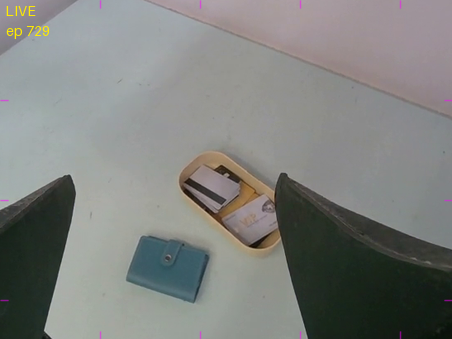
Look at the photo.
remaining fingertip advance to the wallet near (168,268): 10 centimeters
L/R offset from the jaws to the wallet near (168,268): 1 centimeter to the left
